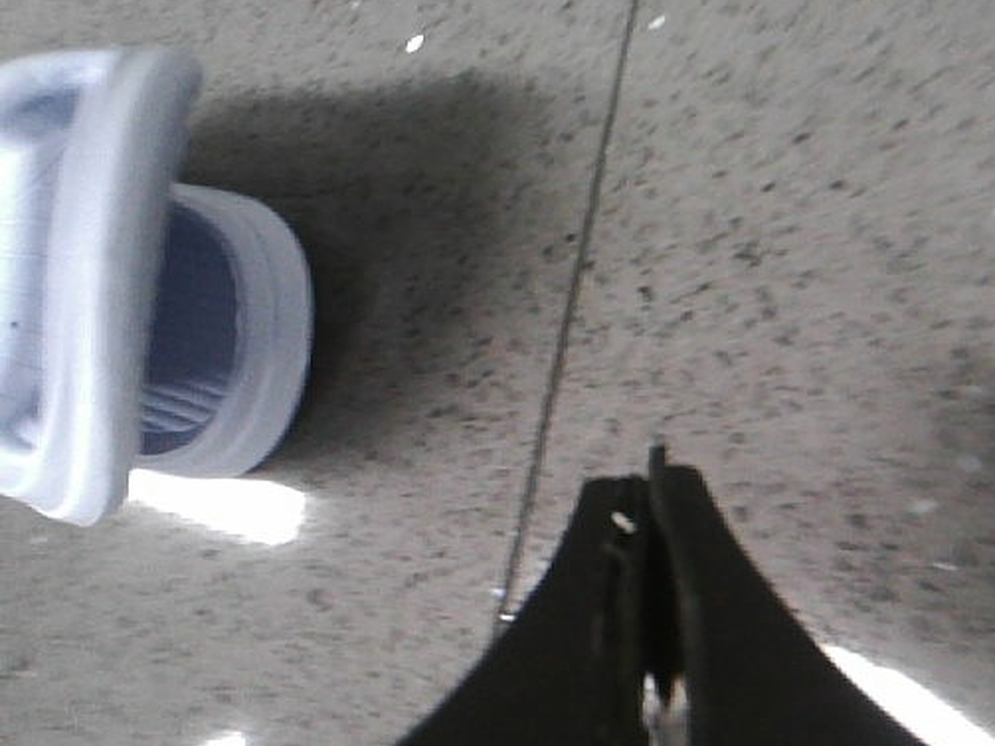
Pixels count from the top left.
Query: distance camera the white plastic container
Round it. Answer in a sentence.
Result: It's about 18 cm away.
